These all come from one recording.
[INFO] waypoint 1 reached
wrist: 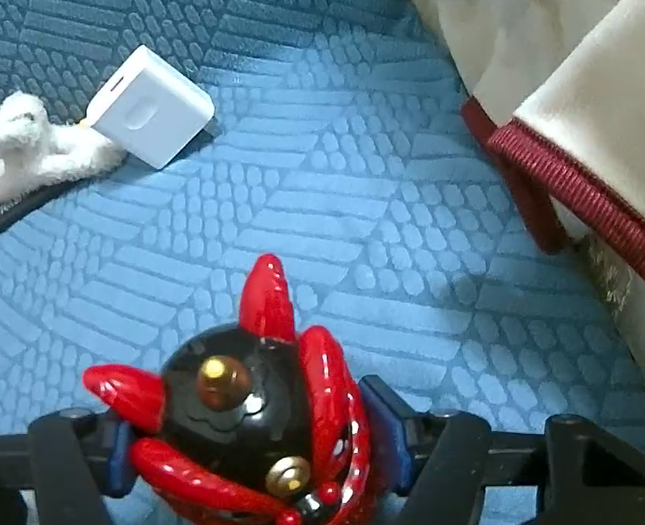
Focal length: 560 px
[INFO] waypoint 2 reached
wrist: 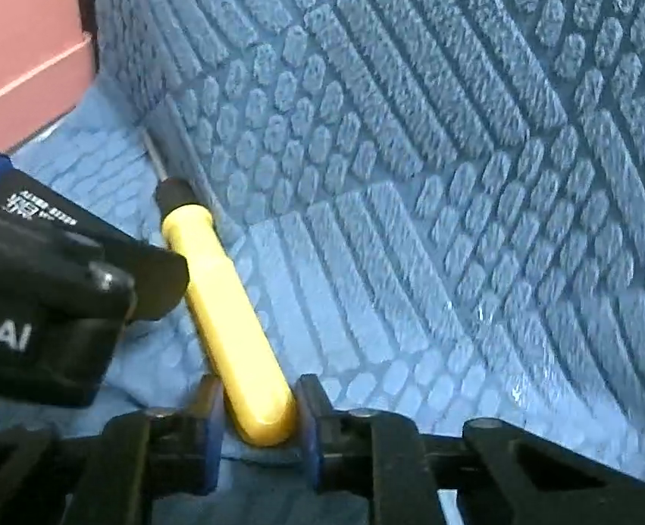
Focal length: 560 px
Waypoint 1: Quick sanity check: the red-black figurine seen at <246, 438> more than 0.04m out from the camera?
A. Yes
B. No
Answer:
A
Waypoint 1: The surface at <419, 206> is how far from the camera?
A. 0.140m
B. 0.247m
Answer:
B
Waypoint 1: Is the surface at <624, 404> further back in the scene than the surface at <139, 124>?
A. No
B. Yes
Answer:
A
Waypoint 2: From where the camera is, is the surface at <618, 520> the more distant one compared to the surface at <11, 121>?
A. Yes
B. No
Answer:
B
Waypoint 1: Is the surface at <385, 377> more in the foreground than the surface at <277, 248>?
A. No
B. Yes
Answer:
B
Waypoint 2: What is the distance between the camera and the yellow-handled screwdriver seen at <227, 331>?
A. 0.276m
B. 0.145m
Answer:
B
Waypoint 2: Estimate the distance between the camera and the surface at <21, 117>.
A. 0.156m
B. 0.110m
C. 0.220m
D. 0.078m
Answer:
C
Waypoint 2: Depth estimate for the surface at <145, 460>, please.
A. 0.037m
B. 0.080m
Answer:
B
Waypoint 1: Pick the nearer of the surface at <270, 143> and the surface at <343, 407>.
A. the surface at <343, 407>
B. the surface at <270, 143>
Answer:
A
